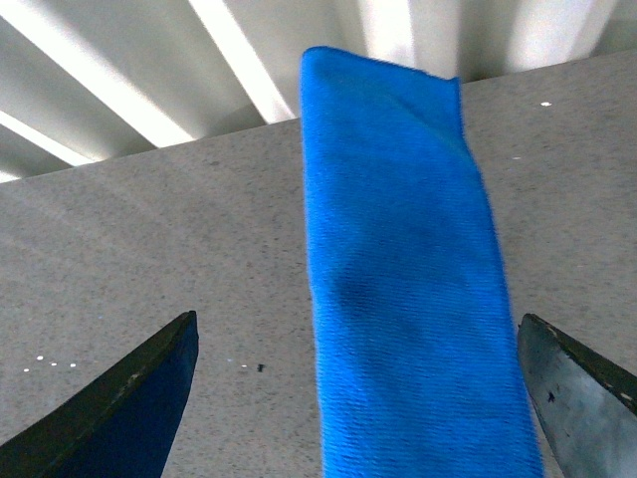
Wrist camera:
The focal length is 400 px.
the point at (53, 417) depth estimate (inches): 2.5
farther item, the point at (130, 368) vs the point at (227, 266): point at (227, 266)
lens-to-point at (213, 396) distance (inches): 14.6
camera-to-point at (345, 107) distance (inches): 10.2
which nearer the point at (290, 378) vs the point at (73, 280): point at (290, 378)
measured distance the point at (290, 378) to the point at (227, 266) (inches): 5.4
